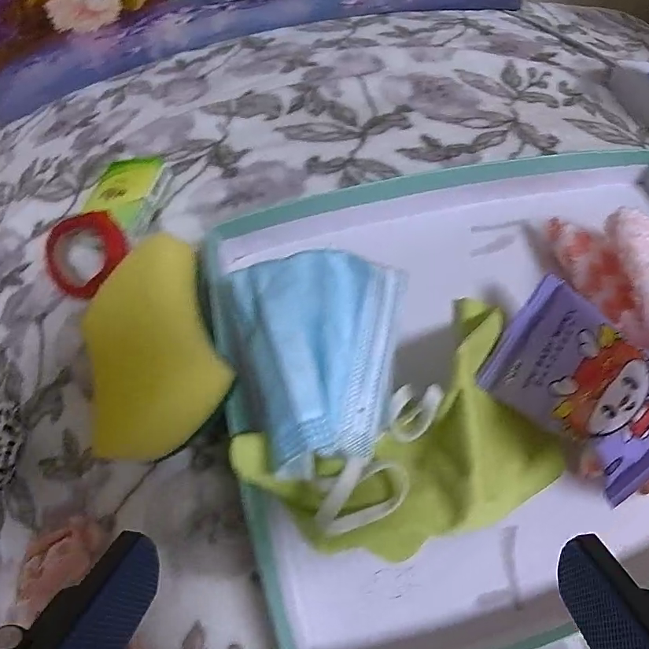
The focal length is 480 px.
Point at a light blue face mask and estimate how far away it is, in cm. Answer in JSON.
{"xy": [312, 317], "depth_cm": 19.2}
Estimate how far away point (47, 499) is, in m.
0.22
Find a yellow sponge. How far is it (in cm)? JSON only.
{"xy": [159, 377], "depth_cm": 19.0}
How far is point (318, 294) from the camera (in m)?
0.20
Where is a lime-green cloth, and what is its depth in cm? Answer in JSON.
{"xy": [483, 459], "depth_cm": 19.0}
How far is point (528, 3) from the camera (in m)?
0.39
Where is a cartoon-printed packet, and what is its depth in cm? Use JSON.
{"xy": [562, 366], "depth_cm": 18.9}
